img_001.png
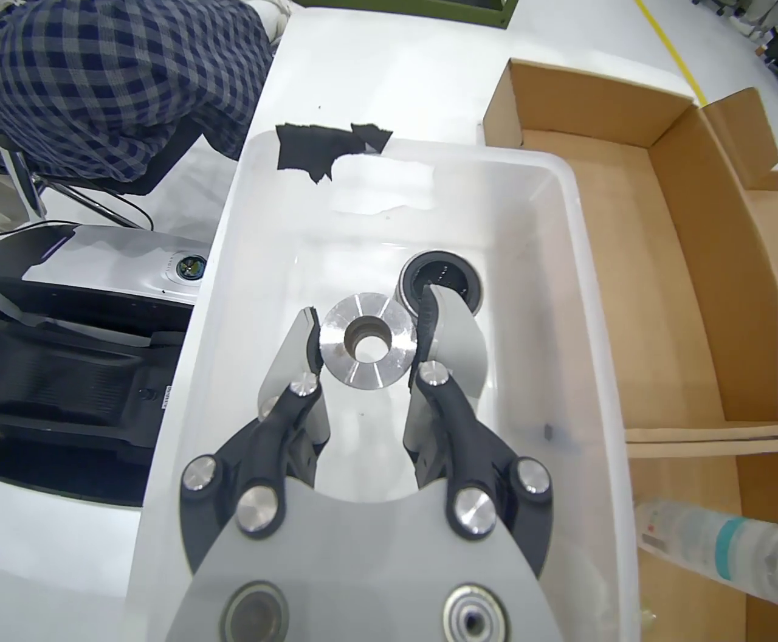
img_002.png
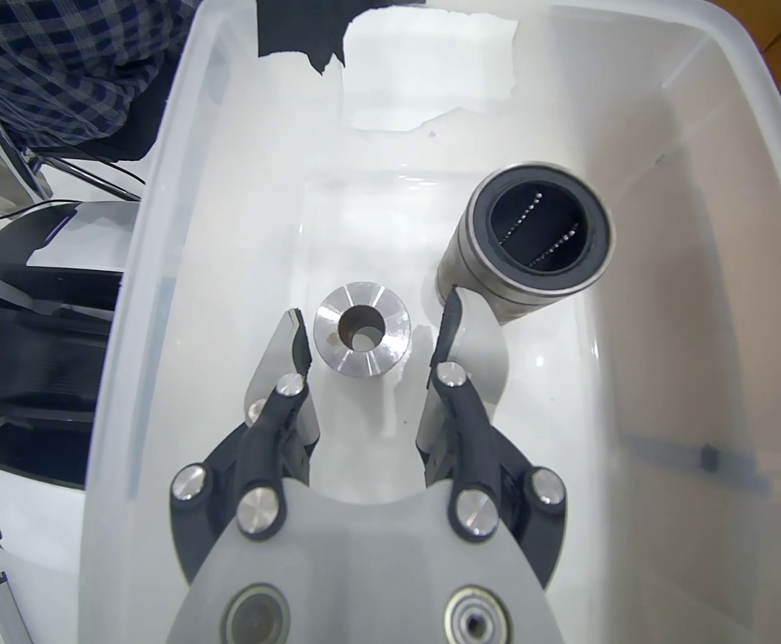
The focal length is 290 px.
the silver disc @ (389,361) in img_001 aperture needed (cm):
3.6
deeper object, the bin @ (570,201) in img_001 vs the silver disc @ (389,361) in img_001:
bin
